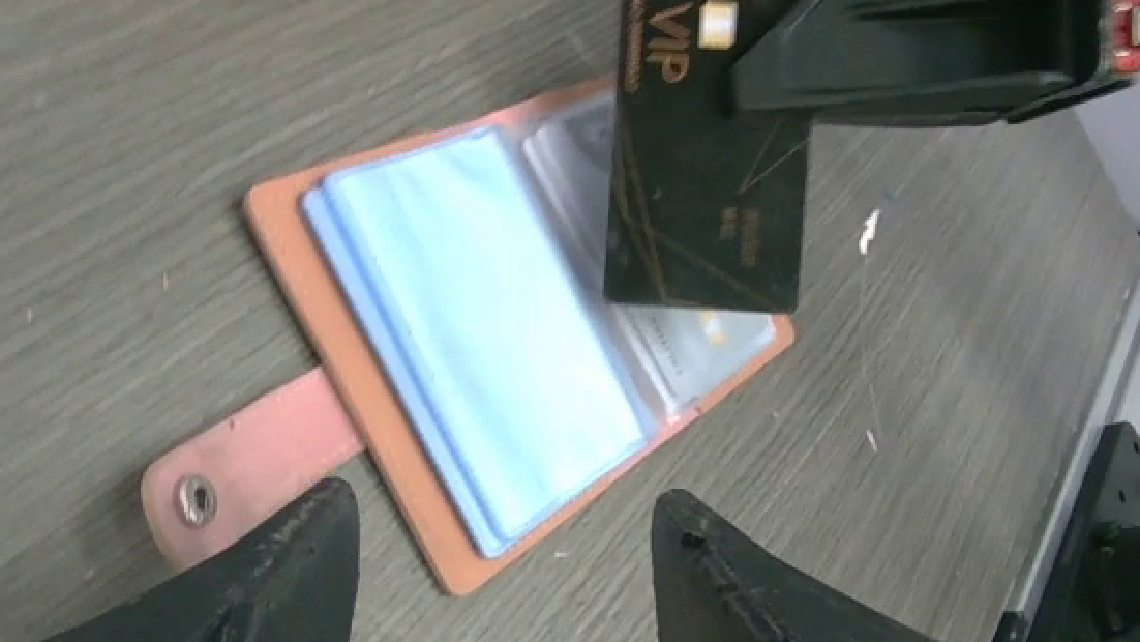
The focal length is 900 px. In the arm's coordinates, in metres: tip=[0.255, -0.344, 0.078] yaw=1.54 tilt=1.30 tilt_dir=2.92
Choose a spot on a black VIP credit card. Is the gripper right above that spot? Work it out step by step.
Black VIP credit card: pixel (708, 160)
Where the gripper would land: (345, 558)
Error right in the image ≈ 0.072 m
Error up in the image ≈ 0.104 m
Image right, in the arm's axes = (cos(yaw), sin(yaw)) = (cos(1.54), sin(1.54)) = (0.031, 1.000)
Image up, in the arm's axes = (-sin(yaw), cos(yaw)) = (-1.000, 0.031)
Move = error right × image right + error up × image up = 0.072 × (0.031, 1.000) + 0.104 × (-1.000, 0.031) = (-0.102, 0.075) m
Target = tip + move = (0.255, -0.344) + (-0.102, 0.075) = (0.153, -0.269) m
Distance to move = √((-0.102)² + 0.075²) = 0.127 m
Lined up (within 0.02 m)? 0.127 ≥ 0.02, so no
